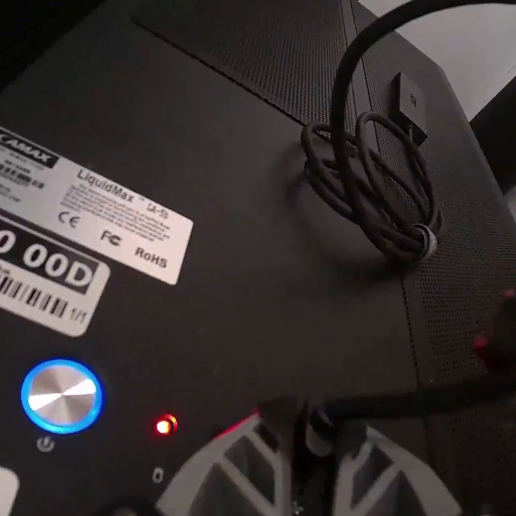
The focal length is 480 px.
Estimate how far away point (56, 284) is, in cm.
11.8
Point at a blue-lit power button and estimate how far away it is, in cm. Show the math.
Position in the image: (62, 394)
Endpoints: (21, 396), (103, 396)
Apparent size = 103 - 21 = 82 px
Actual size ≈ 1.8 cm
Depth = focal length · actual size / apparent size = 480 · 1.8 / 82 = 10.5 cm
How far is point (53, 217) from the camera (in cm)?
12.9
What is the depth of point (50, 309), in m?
0.113
